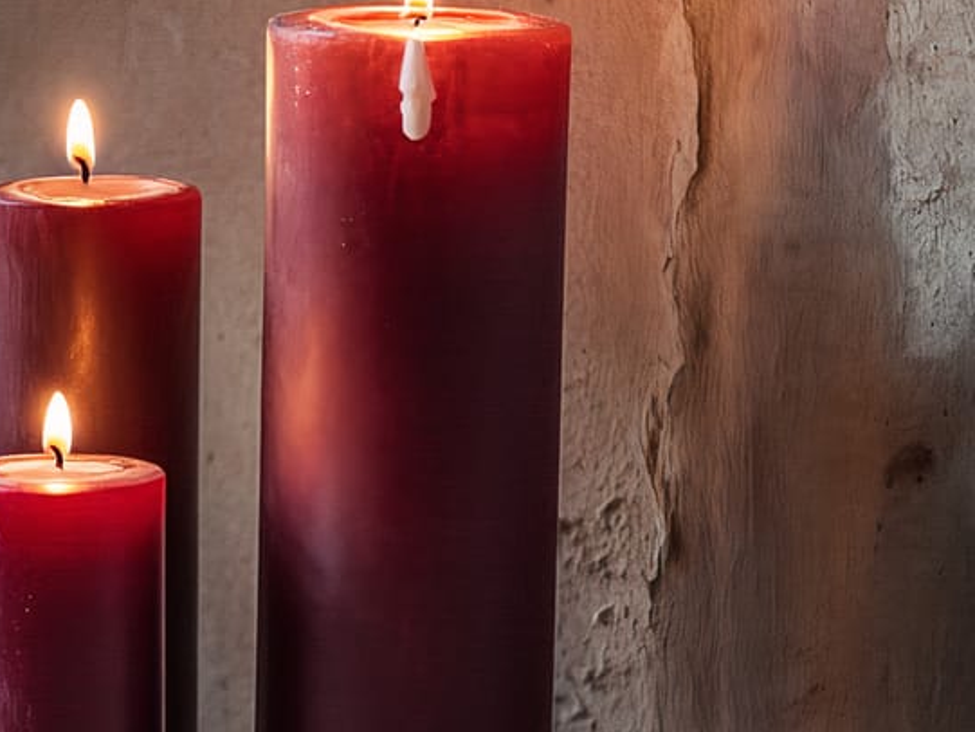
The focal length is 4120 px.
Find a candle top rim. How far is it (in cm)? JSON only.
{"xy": [413, 26], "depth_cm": 95.2}
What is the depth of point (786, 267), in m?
1.121
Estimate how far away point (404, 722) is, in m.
0.958
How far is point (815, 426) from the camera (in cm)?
112.0
